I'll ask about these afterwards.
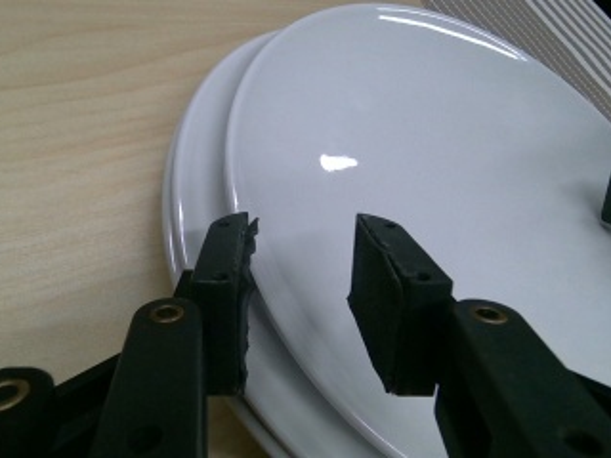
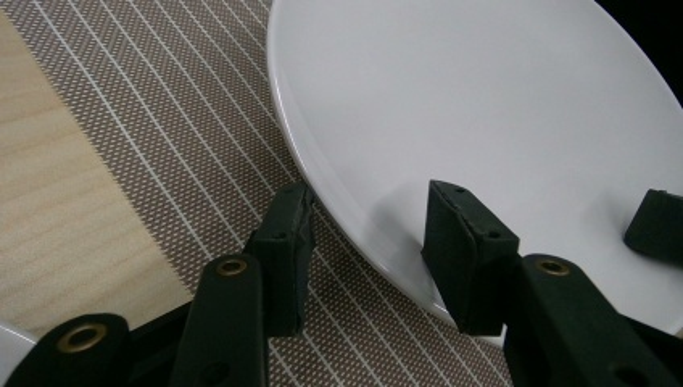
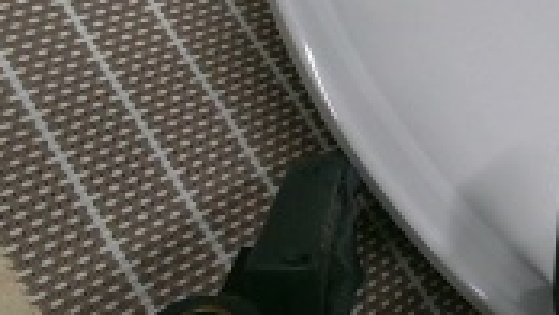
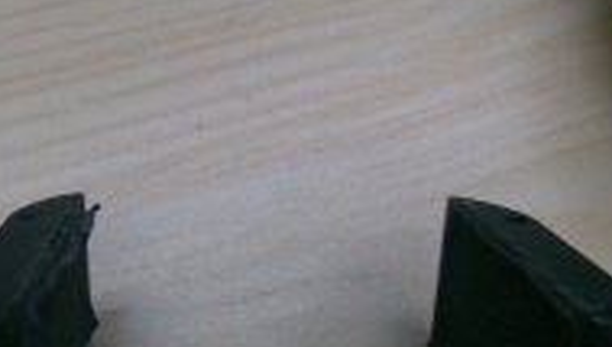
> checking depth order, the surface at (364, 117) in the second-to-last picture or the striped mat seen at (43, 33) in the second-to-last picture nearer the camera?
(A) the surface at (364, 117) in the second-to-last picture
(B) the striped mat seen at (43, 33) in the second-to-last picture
A
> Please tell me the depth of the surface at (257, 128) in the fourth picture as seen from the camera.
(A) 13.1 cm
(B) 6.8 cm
A
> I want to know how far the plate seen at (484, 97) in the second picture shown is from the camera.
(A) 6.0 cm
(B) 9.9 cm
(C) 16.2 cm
C
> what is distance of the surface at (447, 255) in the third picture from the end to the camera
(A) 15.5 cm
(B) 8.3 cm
B
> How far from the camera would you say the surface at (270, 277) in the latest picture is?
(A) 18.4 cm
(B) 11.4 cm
B
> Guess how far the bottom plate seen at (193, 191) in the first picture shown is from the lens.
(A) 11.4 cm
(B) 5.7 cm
A
